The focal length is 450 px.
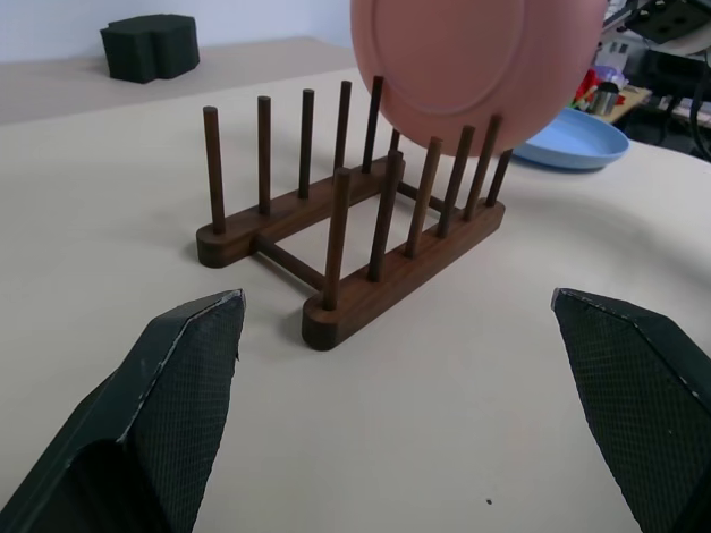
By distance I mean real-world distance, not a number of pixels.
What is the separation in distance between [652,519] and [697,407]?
0.070ft

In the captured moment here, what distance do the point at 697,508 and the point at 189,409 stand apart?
75mm

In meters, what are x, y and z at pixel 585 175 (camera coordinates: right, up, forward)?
(0.243, 0.096, 0.469)

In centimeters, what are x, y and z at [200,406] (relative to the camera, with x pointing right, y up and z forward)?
(-2.6, -2.4, 7.7)

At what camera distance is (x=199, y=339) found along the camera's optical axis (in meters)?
0.078

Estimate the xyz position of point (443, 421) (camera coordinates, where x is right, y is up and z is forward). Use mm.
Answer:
(40, -69, 201)

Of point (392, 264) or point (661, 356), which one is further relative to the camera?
point (392, 264)

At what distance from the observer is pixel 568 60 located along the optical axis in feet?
0.912

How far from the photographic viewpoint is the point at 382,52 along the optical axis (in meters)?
0.346

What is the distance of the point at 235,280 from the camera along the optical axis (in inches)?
10.48

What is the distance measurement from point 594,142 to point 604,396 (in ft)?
1.837

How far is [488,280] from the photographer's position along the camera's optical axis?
0.295 meters

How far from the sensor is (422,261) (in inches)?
11.24

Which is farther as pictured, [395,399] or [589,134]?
[589,134]

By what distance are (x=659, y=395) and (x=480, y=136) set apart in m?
0.280

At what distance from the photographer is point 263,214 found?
31.3 centimetres

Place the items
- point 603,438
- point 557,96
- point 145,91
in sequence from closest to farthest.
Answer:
1. point 603,438
2. point 557,96
3. point 145,91

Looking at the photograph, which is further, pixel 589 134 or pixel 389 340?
pixel 589 134

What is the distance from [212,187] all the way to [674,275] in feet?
1.081

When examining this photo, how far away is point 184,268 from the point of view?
10.59 inches

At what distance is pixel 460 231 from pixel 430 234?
0.98 inches

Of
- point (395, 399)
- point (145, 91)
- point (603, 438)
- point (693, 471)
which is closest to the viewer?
point (693, 471)

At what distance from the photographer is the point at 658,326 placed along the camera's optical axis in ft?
0.243
